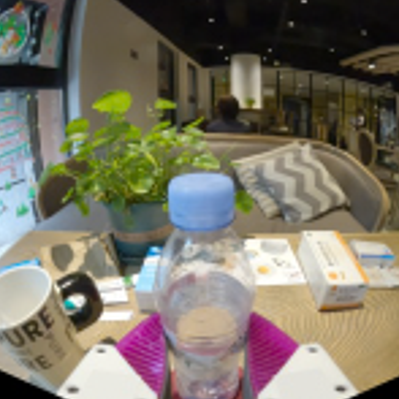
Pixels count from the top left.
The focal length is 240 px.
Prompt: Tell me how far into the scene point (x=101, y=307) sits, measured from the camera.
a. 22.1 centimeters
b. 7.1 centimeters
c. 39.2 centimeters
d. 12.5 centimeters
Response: a. 22.1 centimeters

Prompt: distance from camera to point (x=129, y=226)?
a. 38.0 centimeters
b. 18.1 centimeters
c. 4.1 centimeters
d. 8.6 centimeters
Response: a. 38.0 centimeters

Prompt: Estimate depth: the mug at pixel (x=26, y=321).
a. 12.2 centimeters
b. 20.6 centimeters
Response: a. 12.2 centimeters

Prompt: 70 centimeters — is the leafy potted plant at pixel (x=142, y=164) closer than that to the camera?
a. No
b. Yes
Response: b. Yes

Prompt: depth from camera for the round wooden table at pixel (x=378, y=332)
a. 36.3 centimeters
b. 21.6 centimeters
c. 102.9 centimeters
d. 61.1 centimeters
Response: b. 21.6 centimeters

